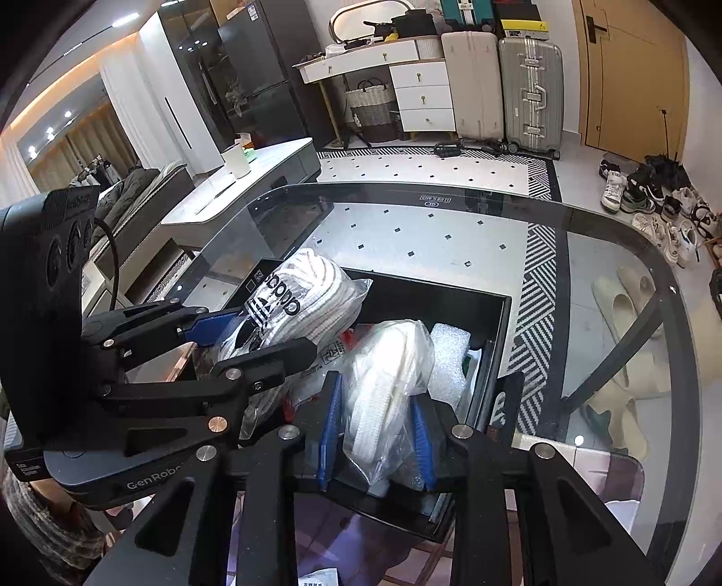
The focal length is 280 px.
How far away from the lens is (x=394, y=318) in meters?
0.186

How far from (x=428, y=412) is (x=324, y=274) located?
0.080 metres

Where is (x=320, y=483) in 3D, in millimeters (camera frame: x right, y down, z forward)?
(-15, 48, 65)

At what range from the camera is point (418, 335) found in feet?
0.363

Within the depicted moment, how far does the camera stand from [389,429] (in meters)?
0.090

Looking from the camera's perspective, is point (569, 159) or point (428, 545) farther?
point (569, 159)

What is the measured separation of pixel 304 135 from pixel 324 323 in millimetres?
2157

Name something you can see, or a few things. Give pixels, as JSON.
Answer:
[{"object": "open black box", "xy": [492, 325]}]

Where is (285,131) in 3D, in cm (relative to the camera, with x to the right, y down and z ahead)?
(-70.1, -142.8, 176.9)

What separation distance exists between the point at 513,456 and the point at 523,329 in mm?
618

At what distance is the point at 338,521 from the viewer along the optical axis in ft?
0.457

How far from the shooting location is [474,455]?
0.221ft

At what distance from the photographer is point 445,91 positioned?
45.95 inches

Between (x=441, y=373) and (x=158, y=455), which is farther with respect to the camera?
(x=441, y=373)

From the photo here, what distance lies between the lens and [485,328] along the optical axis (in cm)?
15.2

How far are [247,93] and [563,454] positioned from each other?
2602 mm

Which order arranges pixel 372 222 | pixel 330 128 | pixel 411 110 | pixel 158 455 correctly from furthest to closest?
pixel 330 128 > pixel 411 110 > pixel 372 222 > pixel 158 455

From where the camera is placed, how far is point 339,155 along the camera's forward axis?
5.571 ft
